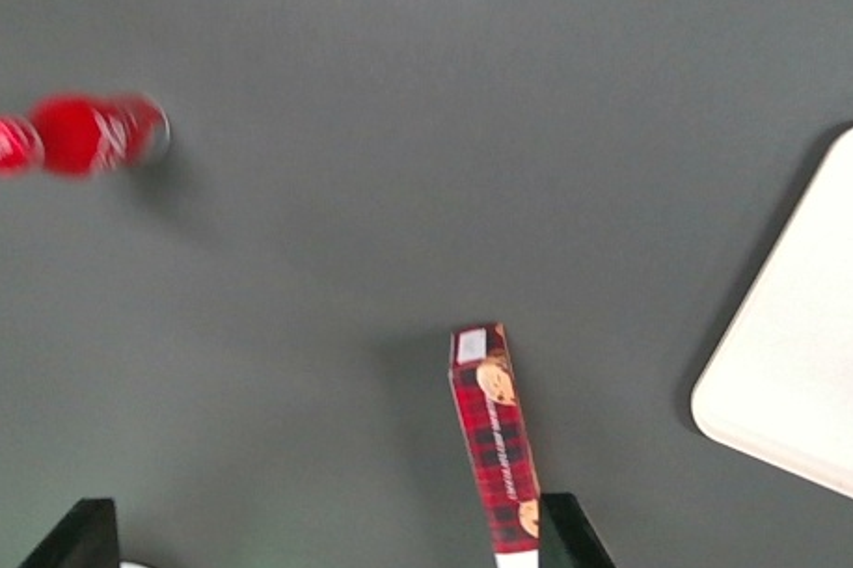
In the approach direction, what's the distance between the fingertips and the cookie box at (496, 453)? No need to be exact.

Approx. 0.32 m.

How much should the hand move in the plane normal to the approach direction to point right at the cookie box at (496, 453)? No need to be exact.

0.10 m right; 0.13 m down.

